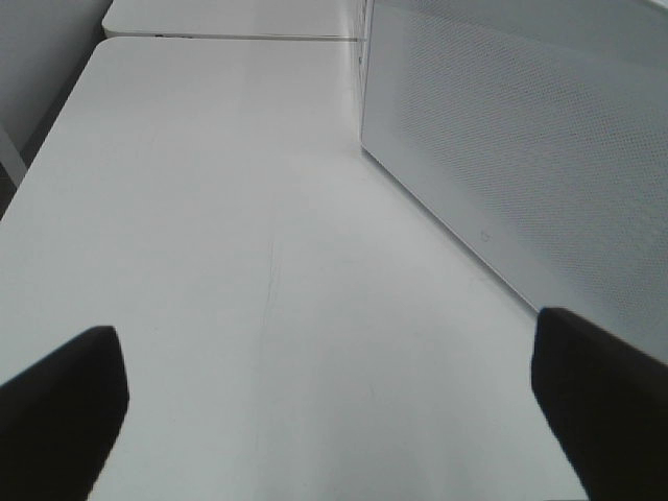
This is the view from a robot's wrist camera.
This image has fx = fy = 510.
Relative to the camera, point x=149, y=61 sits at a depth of 665 mm.
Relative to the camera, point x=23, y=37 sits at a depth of 610 mm.
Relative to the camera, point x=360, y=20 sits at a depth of 696 mm.
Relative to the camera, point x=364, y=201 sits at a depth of 507 mm.
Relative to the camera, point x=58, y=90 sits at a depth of 674 mm.
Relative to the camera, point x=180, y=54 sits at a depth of 675 mm.
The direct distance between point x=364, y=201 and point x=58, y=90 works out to 447 mm.
